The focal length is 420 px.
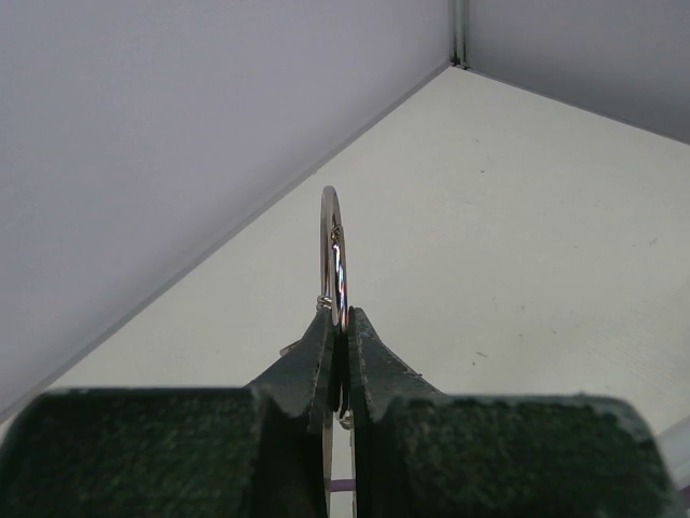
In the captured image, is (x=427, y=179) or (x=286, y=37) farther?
(x=427, y=179)

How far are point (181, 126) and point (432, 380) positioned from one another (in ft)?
1.703

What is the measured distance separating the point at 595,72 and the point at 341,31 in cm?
46.2

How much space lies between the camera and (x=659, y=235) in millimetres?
587

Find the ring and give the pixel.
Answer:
(332, 231)

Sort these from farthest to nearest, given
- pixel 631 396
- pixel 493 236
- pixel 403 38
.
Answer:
pixel 403 38
pixel 493 236
pixel 631 396

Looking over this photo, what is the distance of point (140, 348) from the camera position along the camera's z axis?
693mm

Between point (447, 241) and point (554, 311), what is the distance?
7.33 inches

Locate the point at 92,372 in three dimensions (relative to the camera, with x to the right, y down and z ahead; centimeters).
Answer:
(-41.7, 18.0, 68.9)

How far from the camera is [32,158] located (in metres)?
0.535

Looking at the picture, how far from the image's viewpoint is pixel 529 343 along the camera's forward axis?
0.547m

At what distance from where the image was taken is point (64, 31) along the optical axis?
491mm

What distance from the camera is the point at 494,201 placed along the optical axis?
2.260ft

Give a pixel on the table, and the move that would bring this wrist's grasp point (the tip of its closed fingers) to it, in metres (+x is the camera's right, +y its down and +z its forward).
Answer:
(519,249), offset (0.258, -0.038, 0.478)

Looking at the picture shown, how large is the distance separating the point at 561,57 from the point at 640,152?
0.807 ft

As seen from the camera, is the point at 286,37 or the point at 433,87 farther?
the point at 433,87

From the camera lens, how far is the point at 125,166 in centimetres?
61.6

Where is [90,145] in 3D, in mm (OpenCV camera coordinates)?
(-348, -161, 570)

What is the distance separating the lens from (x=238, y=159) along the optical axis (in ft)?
2.414
